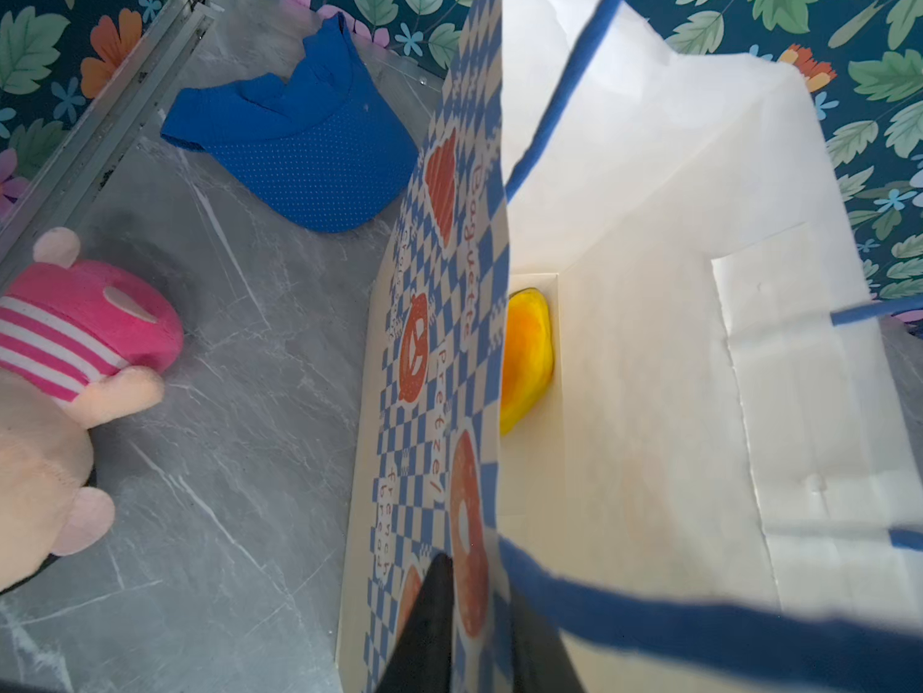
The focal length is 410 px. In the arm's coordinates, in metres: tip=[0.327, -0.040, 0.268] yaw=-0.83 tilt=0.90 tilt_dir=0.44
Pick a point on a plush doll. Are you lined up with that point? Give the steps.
Plush doll: pixel (63, 356)
Where the gripper would land if it went straight down: (418, 556)
Error right in the picture ≈ -0.178 m
Error up in the picture ≈ 0.092 m
Picture right, in the arm's axes = (cos(yaw), sin(yaw)) = (cos(-0.83), sin(-0.83)) = (0.675, -0.738)
Picture up, in the arm's axes = (-sin(yaw), cos(yaw)) = (0.738, 0.675)
Move = error right · picture right + error up · picture up = -0.178 · (0.675, -0.738) + 0.092 · (0.738, 0.675) = (-0.052, 0.193) m
New position = tip + move = (0.327, -0.040) + (-0.052, 0.193) = (0.275, 0.153) m
Length of the move = √((-0.052)² + 0.193²) = 0.200 m
Lined up (within 0.02 m)? 0.200 ≥ 0.02, so no
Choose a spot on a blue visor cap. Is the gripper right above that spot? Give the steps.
Blue visor cap: pixel (310, 138)
Where the gripper would land if it went straight down: (418, 556)
Error right in the picture ≈ -0.075 m
Error up in the picture ≈ 0.292 m
Picture right, in the arm's axes = (cos(yaw), sin(yaw)) = (cos(-0.83), sin(-0.83)) = (0.675, -0.738)
Picture up, in the arm's axes = (-sin(yaw), cos(yaw)) = (0.738, 0.675)
Move = error right · picture right + error up · picture up = -0.075 · (0.675, -0.738) + 0.292 · (0.738, 0.675) = (0.165, 0.252) m
New position = tip + move = (0.327, -0.040) + (0.165, 0.252) = (0.492, 0.212) m
Length of the move = √(0.165² + 0.252²) = 0.301 m
Lined up (within 0.02 m)? 0.301 ≥ 0.02, so no
